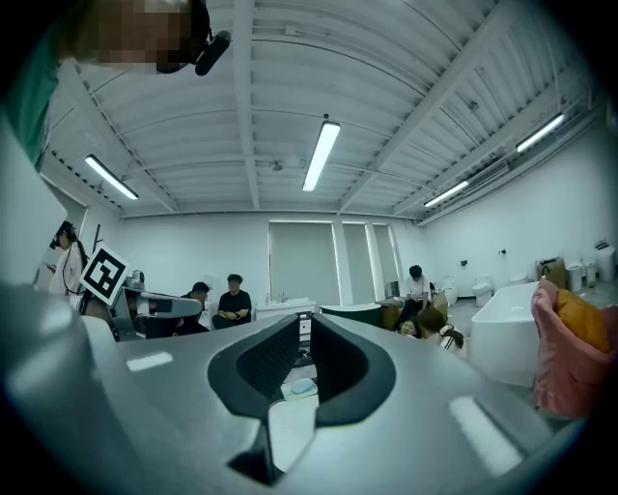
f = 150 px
- viewer distance to pixel (x=333, y=251): 3.32 m
- spatial distance pixel (x=283, y=183) to pixel (x=415, y=209): 3.65 m
- distance from camera to pixel (x=339, y=283): 3.13 m
- depth to pixel (x=222, y=273): 2.62 m
- pixel (x=415, y=209) compared to pixel (x=189, y=175), nearer: Pixel (x=189, y=175)
